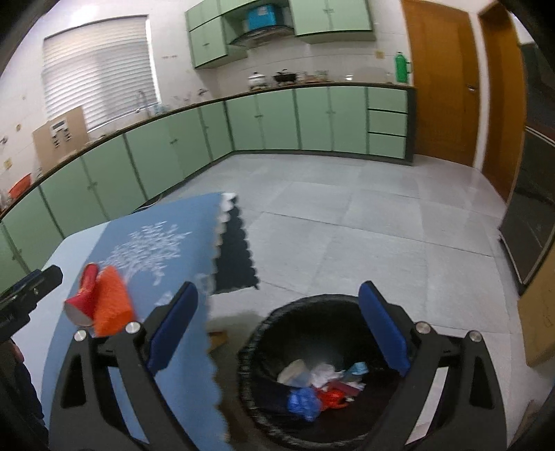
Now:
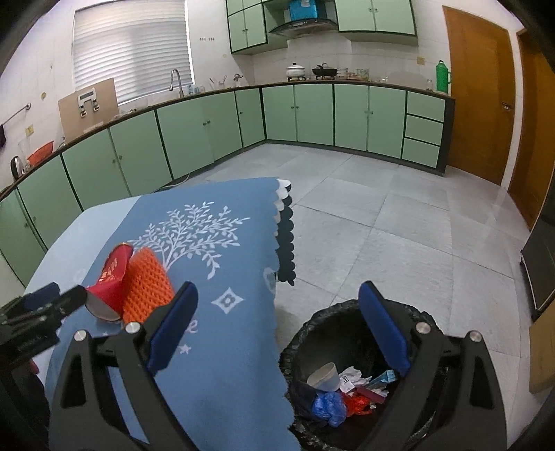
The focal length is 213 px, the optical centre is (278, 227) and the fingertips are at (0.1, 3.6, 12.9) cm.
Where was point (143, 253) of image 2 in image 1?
[108, 270]
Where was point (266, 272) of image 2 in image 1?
[199, 276]
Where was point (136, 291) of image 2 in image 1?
[103, 301]
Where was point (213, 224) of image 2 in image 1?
[163, 241]
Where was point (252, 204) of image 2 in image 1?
[195, 220]
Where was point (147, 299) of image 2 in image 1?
[112, 307]
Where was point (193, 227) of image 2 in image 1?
[147, 245]
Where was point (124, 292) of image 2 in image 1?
[94, 303]
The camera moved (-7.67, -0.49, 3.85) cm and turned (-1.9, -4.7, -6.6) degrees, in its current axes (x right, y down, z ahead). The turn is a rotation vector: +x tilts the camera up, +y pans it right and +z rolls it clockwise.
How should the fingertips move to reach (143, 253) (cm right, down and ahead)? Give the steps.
Same point in image 1: (108, 270)
Lens distortion: too large to triangulate
Estimated depth ≈ 23.6 cm
Right of the camera ≈ -17.7 cm
Down from the camera ≈ 3.4 cm
From the fingertips = (right, down, depth) − fingertips = (-17.7, 3.4, 23.6) − (0.1, 3.6, 12.9) = (-17.8, -0.2, 10.7) cm
If I closed now, would that point be between the fingertips? no
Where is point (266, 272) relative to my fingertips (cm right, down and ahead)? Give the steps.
Same point in image 1: (199, 276)
Lens distortion: too large to triangulate
Estimated depth ≈ 23.7 cm
Right of the camera = (x − centre x) × depth ÷ focal length = (266 − 278) × 23.7 ÷ 213 = -1.3 cm
Down from the camera = (y − centre y) × depth ÷ focal length = (272 − 227) × 23.7 ÷ 213 = 5.0 cm
From the fingertips = (right, down, depth) − fingertips = (-1.3, 5.0, 23.7) − (0.1, 3.6, 12.9) = (-1.4, 1.4, 10.8) cm
If I closed now, would that point be between the fingertips? no
